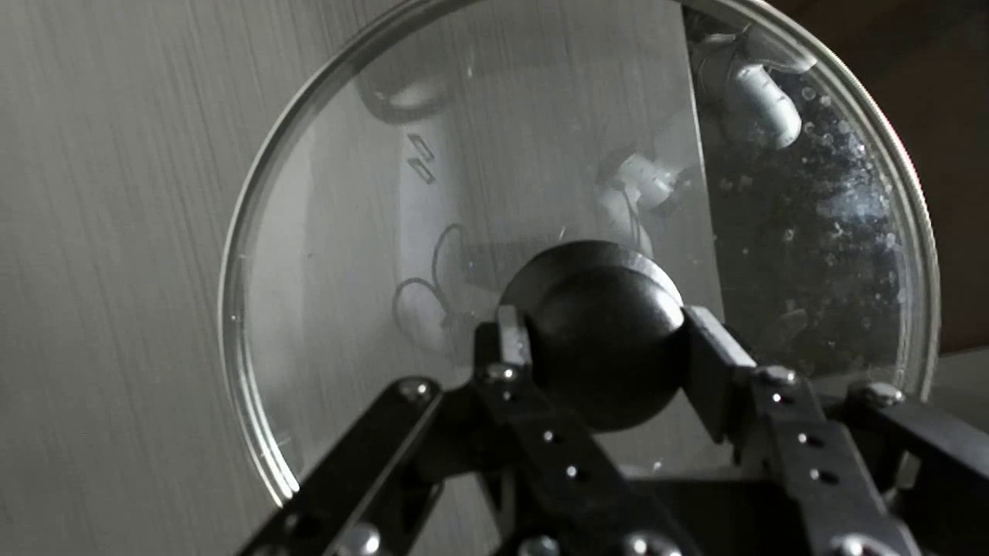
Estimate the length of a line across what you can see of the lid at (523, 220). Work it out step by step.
True span ~ 24.0 cm
Opposite edges: (224, 270), (907, 158)
Span in pixels = sqrt((907 - 224)**2 + (270 - 158)**2) = 692 px
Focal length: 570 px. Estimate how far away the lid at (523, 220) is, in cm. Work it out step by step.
Distance from the camera = focal length * true span / span in pixels = 570 * 24.0 / 692 = 19.8 cm
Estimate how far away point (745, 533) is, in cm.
8.5
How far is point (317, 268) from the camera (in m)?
0.213
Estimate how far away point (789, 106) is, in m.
0.203
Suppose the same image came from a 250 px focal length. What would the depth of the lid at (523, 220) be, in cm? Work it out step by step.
Distance from the camera = focal length * true span / span in pixels = 250 * 24.0 / 692 = 8.7 cm
